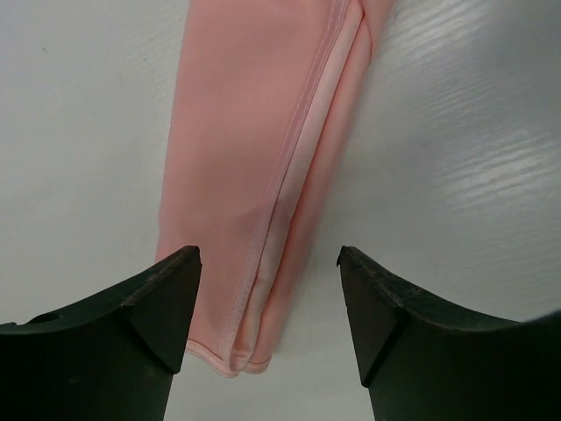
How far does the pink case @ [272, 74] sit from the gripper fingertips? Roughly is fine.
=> roughly 0.09 m
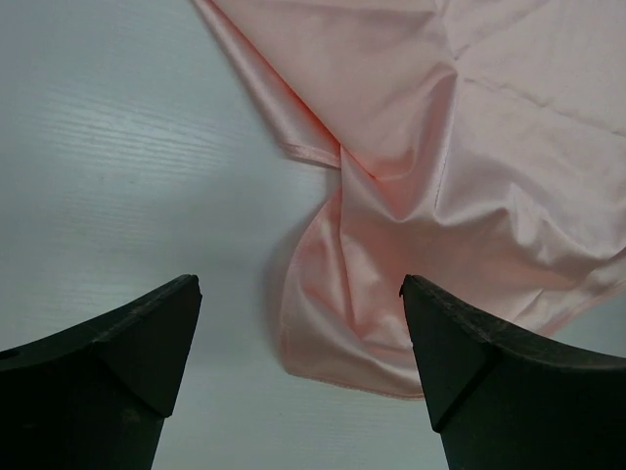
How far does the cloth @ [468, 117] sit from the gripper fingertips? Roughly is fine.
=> roughly 0.19 m
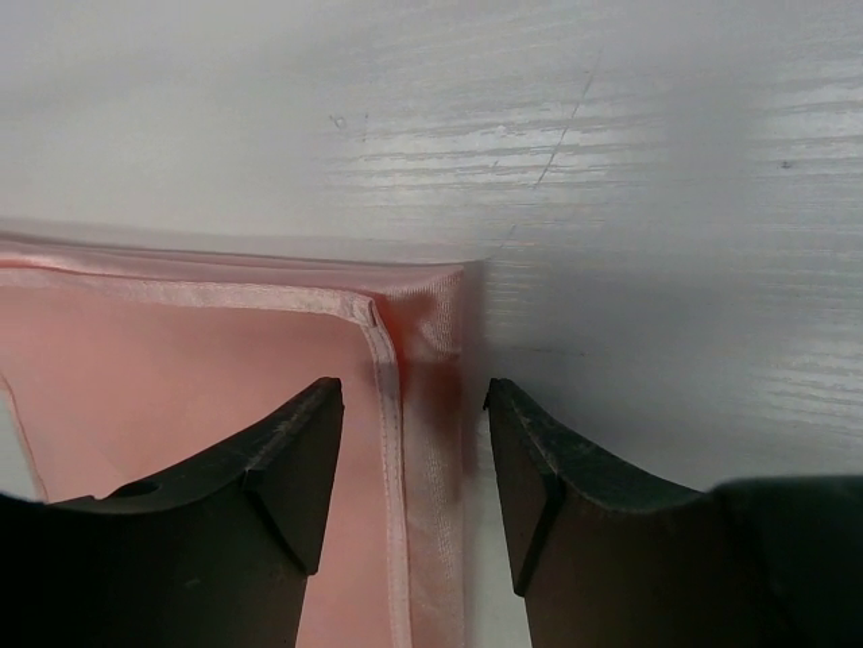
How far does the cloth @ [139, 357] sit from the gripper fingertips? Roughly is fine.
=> roughly 0.13 m
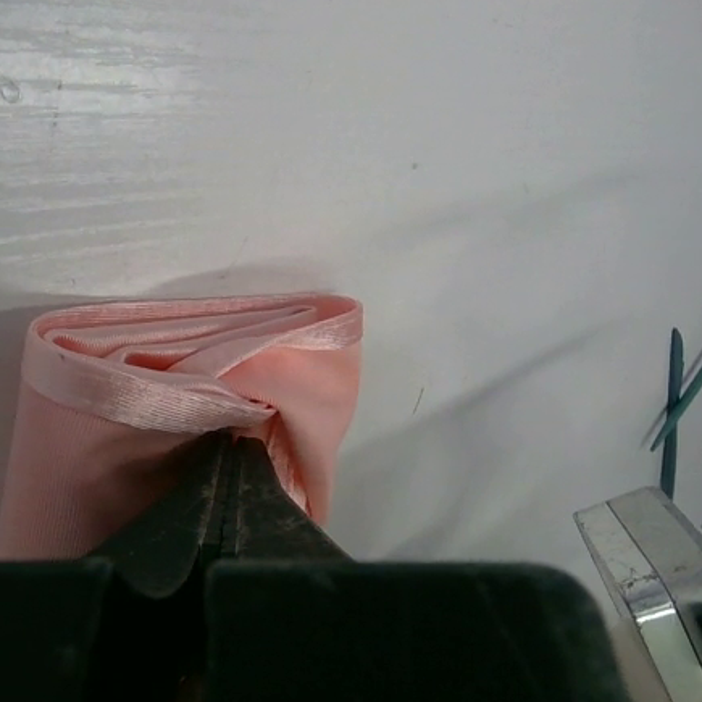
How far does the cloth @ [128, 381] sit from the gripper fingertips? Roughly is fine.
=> roughly 0.04 m
